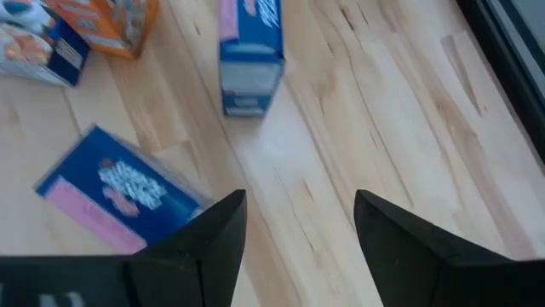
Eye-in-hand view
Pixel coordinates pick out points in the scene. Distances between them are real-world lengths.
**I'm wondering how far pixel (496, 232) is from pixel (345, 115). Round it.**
Around 8 in.

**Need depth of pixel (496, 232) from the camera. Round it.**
Around 12 in.

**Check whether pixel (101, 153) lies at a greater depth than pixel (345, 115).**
No.

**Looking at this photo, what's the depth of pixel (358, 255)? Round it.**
Around 11 in.

